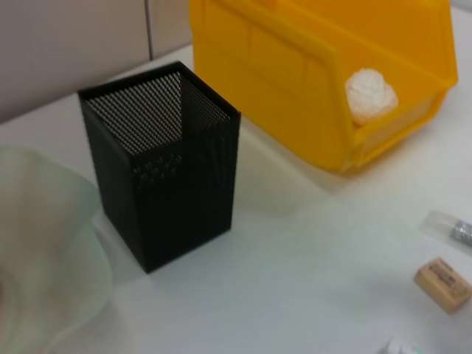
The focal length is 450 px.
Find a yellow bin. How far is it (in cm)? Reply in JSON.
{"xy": [296, 59], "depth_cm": 33.1}
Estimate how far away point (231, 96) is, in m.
0.423
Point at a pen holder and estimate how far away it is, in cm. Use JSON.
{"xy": [162, 184], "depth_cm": 25.5}
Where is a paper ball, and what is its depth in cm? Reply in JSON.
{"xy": [372, 91], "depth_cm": 39.4}
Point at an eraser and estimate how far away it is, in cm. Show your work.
Location: (442, 284)
Endpoints: (431, 297), (456, 272)
Span in the image = sqrt((456 - 431)^2 + (297 - 272)^2) = 35 px
True span: about 2.3 cm
Depth = focal length * true span / span in the image = 450 * 2.3 / 35 = 29.6 cm
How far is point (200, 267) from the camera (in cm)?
30.9
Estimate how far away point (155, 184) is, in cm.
25.2
